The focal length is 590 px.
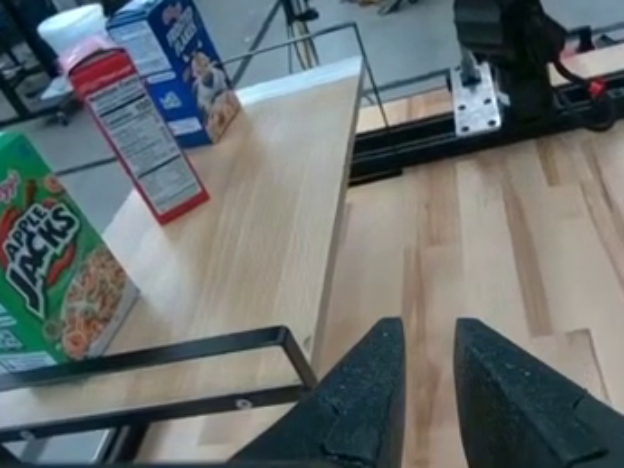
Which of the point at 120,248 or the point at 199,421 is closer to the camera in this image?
the point at 120,248

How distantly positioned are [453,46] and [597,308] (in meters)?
2.818

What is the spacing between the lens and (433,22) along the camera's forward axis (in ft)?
10.921

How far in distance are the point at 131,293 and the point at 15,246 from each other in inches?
3.39

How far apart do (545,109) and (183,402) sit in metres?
0.494

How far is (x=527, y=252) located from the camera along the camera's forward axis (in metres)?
0.493

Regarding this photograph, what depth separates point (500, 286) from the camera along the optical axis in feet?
1.558

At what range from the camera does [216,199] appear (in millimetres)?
449

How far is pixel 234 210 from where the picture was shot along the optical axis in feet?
1.403

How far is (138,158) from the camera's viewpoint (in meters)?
0.417

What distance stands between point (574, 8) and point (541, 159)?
2752mm

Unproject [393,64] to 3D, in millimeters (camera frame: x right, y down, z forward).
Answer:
(433, -894, 3063)

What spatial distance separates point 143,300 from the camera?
14.92 inches

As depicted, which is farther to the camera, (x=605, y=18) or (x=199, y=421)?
(x=605, y=18)

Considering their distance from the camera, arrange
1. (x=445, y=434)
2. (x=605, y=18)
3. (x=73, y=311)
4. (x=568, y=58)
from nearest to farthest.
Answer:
(x=73, y=311) < (x=445, y=434) < (x=568, y=58) < (x=605, y=18)

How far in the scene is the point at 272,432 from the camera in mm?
65

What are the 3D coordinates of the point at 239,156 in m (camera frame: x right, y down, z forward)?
(-0.058, -0.064, 0.496)

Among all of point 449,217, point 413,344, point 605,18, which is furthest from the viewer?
point 605,18

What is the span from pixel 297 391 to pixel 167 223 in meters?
0.213

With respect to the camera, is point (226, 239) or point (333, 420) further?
point (226, 239)

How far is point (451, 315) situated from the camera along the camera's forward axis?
1.542ft

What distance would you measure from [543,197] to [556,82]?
0.216 meters

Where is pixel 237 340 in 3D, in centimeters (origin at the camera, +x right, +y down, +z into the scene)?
(-3.2, 4.8, 26.6)
